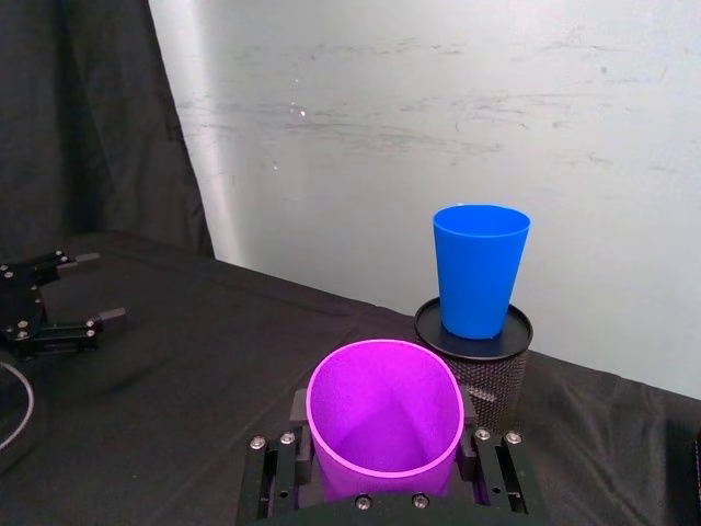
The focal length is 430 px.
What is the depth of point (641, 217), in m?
0.59
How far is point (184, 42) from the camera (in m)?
0.89
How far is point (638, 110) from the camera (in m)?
0.55
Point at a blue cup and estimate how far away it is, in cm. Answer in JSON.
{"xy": [480, 238], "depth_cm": 26.1}
